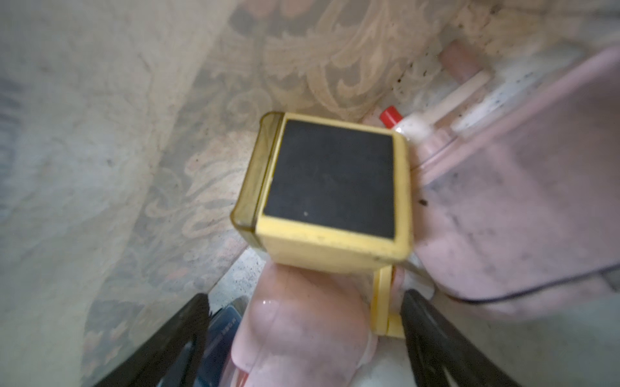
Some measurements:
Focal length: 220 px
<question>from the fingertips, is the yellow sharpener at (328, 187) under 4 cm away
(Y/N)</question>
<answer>N</answer>
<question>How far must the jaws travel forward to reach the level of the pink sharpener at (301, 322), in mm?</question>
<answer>10 mm</answer>
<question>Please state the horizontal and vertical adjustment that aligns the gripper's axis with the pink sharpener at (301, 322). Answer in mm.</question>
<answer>left 1 mm; down 24 mm</answer>
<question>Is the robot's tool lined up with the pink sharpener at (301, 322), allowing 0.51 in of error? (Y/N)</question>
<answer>N</answer>
